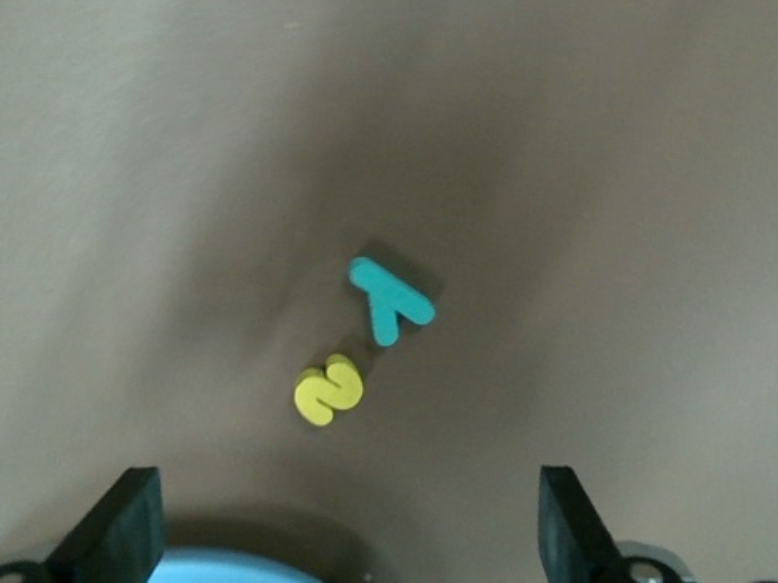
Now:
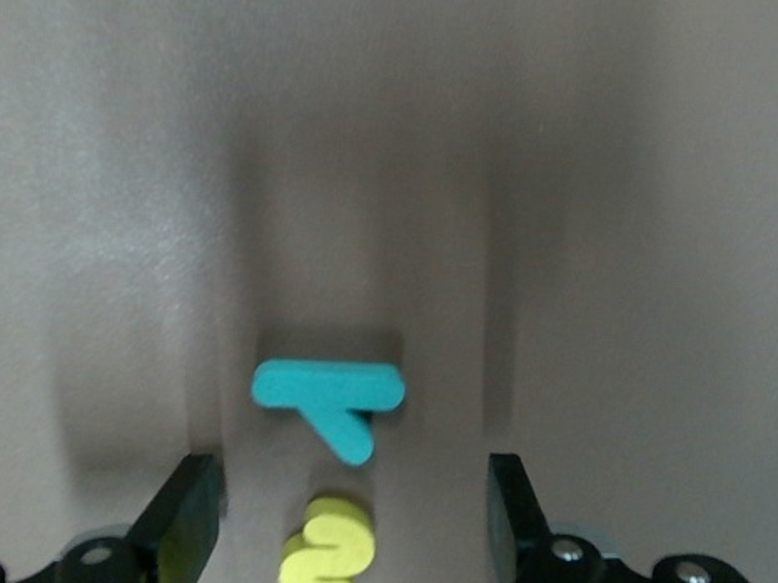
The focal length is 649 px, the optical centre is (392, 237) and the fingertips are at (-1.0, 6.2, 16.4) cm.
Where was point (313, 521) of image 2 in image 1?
[335, 365]
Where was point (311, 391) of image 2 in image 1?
[381, 289]
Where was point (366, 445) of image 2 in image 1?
[393, 336]
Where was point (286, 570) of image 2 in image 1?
[302, 385]
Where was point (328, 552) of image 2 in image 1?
[333, 387]
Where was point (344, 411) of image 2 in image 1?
[393, 311]
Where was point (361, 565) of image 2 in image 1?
[347, 405]
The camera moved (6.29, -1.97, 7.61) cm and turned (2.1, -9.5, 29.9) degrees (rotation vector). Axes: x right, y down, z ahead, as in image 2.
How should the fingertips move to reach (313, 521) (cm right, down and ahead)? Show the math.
Same point in image 1: (335, 365)
Lens distortion: small
Without the rotation = (335, 365) rotated by (-2.1, 9.5, -29.9) degrees = (517, 374)
Disparity in x = 517 - 313 = 204 px
Pixels from centre = 517 - 392 = 125 px
Depth = (focal length * move right - pixels from centre * move ahead) / disparity = (649 * 6.29 - 125 * 7.61) / 204 = (4082.21 - 951.25) / 204 = 3130.96 / 204 = 15.3 cm
Right of the camera = (x - centre x) * depth / focal length = (313 - 392) * 15.3 / 649 = -1.9 cm
Down from the camera = (y - centre y) * depth / focal length = (521 - 237) * 15.3 / 649 = 6.7 cm
Offset = (right, down, depth) - fingertips = (-1.9, 6.7, 15.3) - (-1.0, 6.2, 16.4) = (-0.9, 0.5, -1.1) cm
Between the fingers? yes
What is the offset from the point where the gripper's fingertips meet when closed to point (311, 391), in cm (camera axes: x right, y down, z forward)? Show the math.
Same point in image 1: (381, 289)
Lens distortion: small
Without the rotation = (381, 289) rotated by (-2.1, 9.5, -29.9) degrees = (519, 284)
Disparity in x = 519 - 311 = 208 px
Pixels from centre = 519 - 392 = 127 px
Depth = (focal length * move right - pixels from centre * move ahead) / disparity = (649 * 6.29 - 127 * 7.61) / 208 = (4082.21 - 966.47) / 208 = 3115.74 / 208 = 15.0 cm
Right of the camera = (x - centre x) * depth / focal length = (311 - 392) * 15.0 / 649 = -1.9 cm
Down from the camera = (y - centre y) * depth / focal length = (391 - 237) * 15.0 / 649 = 3.6 cm
Offset = (right, down, depth) - fingertips = (-1.9, 3.6, 15.0) - (-1.0, 6.2, 16.4) = (-0.9, -2.6, -1.4) cm
Between the fingers? no
